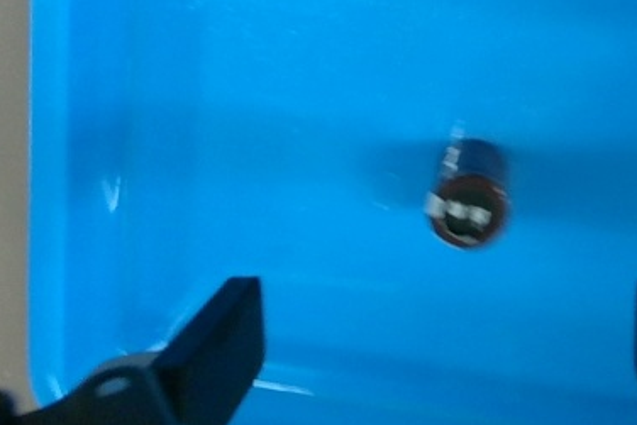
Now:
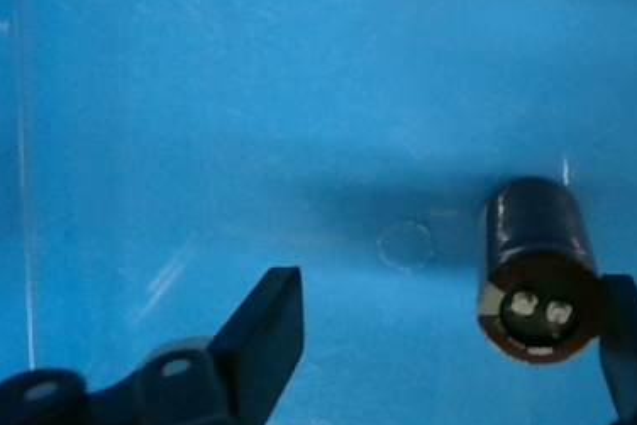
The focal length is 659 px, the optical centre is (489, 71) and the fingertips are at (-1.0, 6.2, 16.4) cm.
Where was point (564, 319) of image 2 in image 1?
[485, 220]
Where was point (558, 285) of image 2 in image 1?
[481, 198]
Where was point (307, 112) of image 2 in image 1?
[320, 96]
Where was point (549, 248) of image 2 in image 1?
[474, 173]
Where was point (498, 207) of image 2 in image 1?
[446, 152]
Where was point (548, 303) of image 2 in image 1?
[474, 210]
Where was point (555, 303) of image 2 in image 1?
[479, 210]
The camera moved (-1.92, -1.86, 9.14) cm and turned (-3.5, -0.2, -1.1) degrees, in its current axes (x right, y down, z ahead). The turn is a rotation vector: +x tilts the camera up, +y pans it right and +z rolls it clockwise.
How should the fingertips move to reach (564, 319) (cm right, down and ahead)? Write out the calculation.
In image 1: (485, 220)
Lens distortion: small
Without the rotation = (485, 220) rotated by (3.5, 0.2, 1.1) degrees = (485, 178)
Parallax in y = 178 − 319 = -141 px
Pixels from centre = 178 − 71 = 107 px
Depth = (focal length × move down − pixels from centre × move ahead) ÷ parallax = (659 × (-1.86) − 107 × 9.14) ÷ (-141) = (-1225.74 − 977.98) ÷ (-141) = -2203.72 ÷ (-141) = 15.6 cm
Right of the camera = (x − centre x) × depth ÷ focal length = (564 − 489) × 15.6 ÷ 659 = 1.8 cm
Down from the camera = (y − centre y) × depth ÷ focal length = (319 − 71) × 15.6 ÷ 659 = 5.9 cm
Offset = (right, down, depth) − fingertips = (1.8, 5.9, 15.6) − (-1.0, 6.2, 16.4) = (2.8, -0.3, -0.8) cm
Would closing now pinch that exact spot? maybe
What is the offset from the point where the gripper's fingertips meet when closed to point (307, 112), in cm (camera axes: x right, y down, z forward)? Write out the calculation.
In image 1: (320, 96)
Lens distortion: small
Without the rotation = (320, 96) rotated by (3.5, 0.2, 1.1) degrees = (322, 53)
Parallax in y = 53 − 112 = -59 px
Pixels from centre = 53 − 71 = -18 px
Depth = (focal length × move down − pixels from centre × move ahead) ÷ parallax = (659 × (-1.86) − (-18) × 9.14) ÷ (-59) = (-1225.74 − (-164.52)) ÷ (-59) = -1061.22 ÷ (-59) = 18.0 cm
Right of the camera = (x − centre x) × depth ÷ focal length = (307 − 489) × 18.0 ÷ 659 = -5.0 cm
Down from the camera = (y − centre y) × depth ÷ focal length = (112 − 71) × 18.0 ÷ 659 = 1.1 cm
Offset = (right, down, depth) − fingertips = (-5.0, 1.1, 18.0) − (-1.0, 6.2, 16.4) = (-4.0, -5.1, 1.6) cm
Would closing now pinch that exact spot? no
